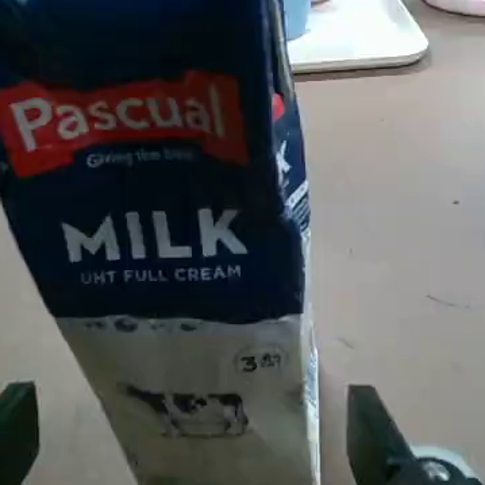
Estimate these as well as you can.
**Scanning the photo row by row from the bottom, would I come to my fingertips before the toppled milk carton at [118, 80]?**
yes

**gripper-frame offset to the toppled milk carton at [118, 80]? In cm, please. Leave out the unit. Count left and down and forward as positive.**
(+1.2, -8.5, -4.8)

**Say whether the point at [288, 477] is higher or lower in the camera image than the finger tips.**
lower

